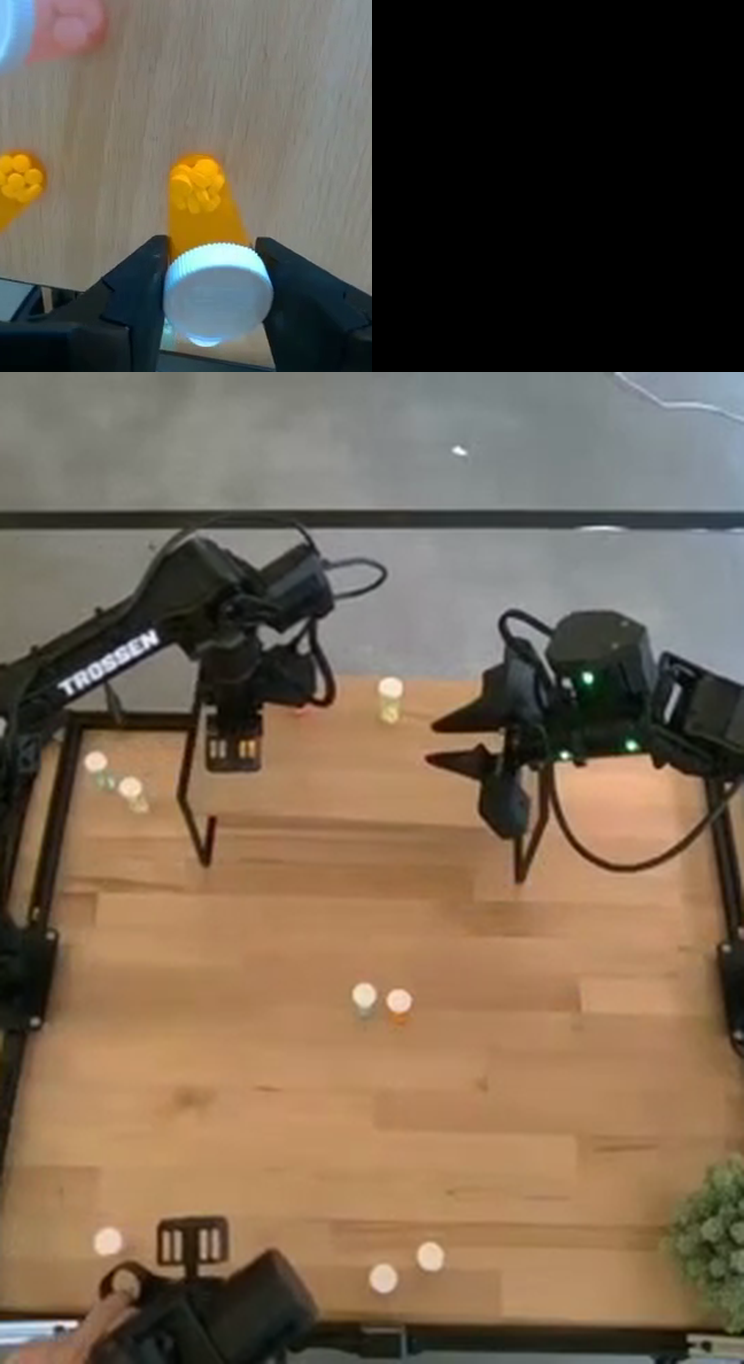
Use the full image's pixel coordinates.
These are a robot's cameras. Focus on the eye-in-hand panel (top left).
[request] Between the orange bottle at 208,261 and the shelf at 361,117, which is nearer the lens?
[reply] orange bottle
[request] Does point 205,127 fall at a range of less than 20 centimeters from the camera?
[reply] yes
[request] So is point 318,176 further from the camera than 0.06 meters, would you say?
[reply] yes
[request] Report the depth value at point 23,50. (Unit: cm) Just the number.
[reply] 7.5
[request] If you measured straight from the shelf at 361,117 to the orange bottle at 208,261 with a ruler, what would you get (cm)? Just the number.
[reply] 8.1
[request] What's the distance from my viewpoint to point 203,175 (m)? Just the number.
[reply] 0.123
